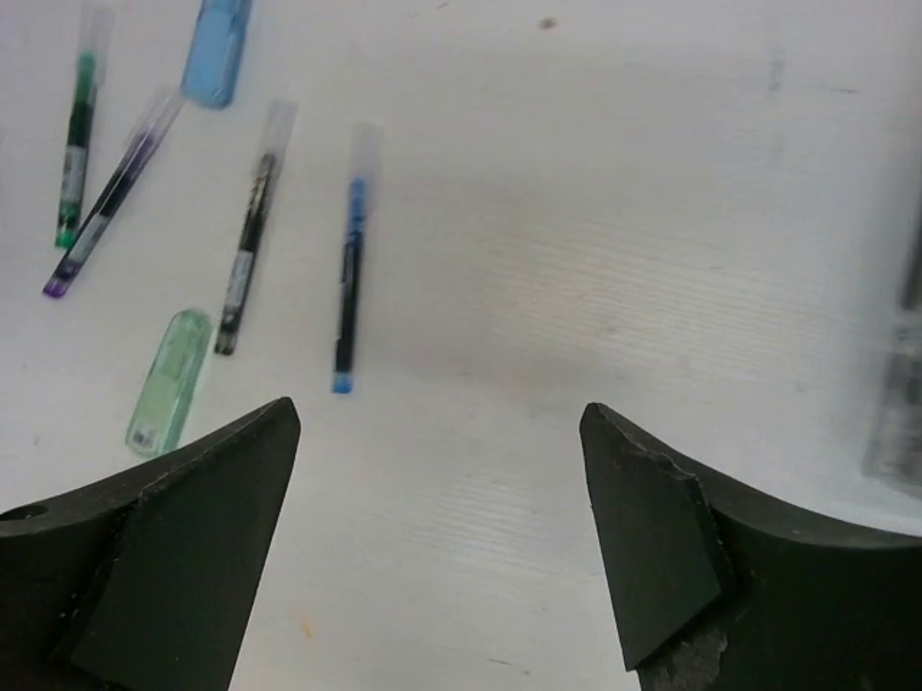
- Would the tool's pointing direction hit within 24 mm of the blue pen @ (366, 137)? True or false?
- false
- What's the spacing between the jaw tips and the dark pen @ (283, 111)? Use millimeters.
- 237 mm
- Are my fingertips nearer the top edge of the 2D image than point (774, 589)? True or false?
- true
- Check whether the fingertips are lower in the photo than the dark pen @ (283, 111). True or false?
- true
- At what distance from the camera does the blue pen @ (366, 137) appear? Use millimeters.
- 300 mm
